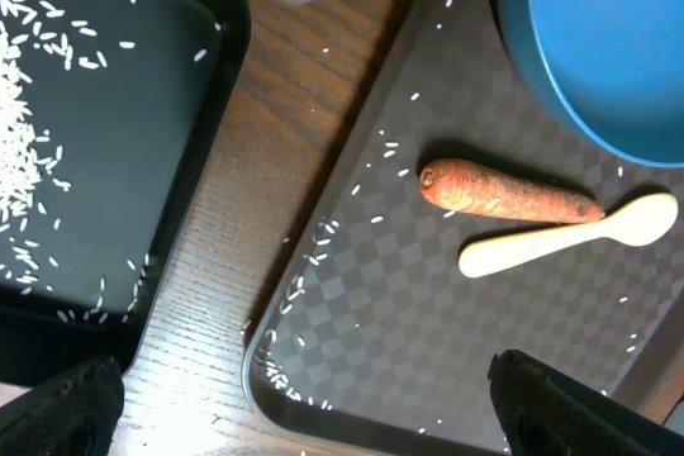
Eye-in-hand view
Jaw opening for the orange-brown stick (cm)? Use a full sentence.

Measured across, the orange-brown stick comes to 2.2 cm.

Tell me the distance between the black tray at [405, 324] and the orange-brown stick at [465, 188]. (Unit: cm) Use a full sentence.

As the crow flies, the black tray at [405, 324] to the orange-brown stick at [465, 188] is 9.4 cm.

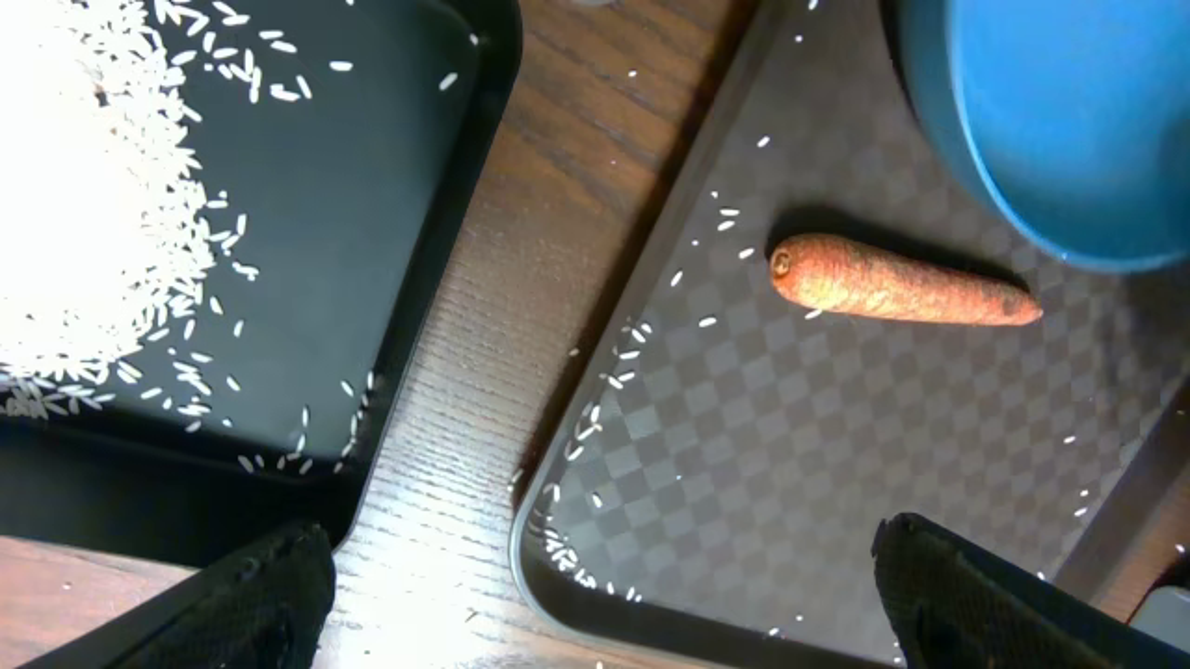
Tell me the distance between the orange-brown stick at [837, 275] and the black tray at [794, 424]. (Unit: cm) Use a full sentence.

As the crow flies, the orange-brown stick at [837, 275] to the black tray at [794, 424] is 7.3 cm.

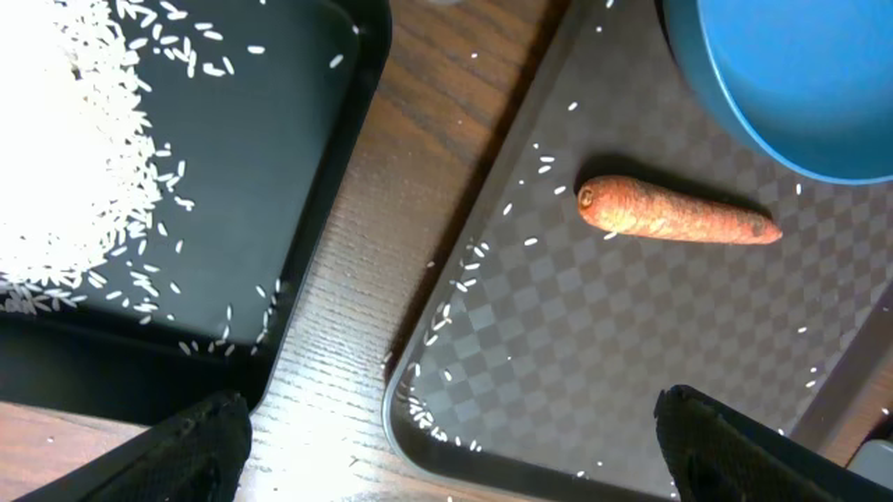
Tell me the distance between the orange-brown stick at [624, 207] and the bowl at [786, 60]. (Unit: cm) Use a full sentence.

As the crow flies, the orange-brown stick at [624, 207] to the bowl at [786, 60] is 12.3 cm.

